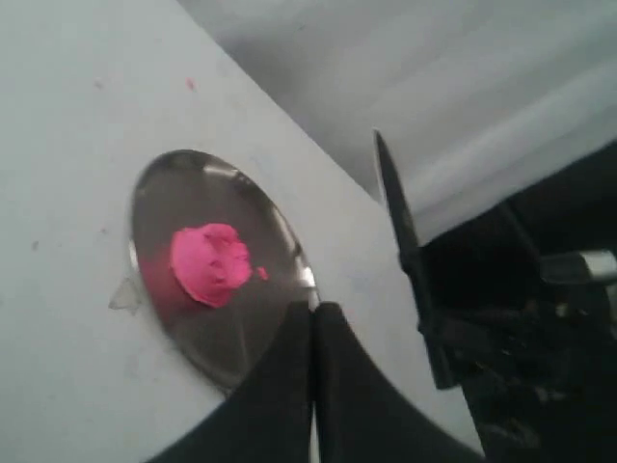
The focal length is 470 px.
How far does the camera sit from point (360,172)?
Roughly 100.0 cm
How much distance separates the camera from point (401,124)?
Roughly 92.1 cm
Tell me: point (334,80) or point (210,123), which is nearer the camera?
Point (210,123)
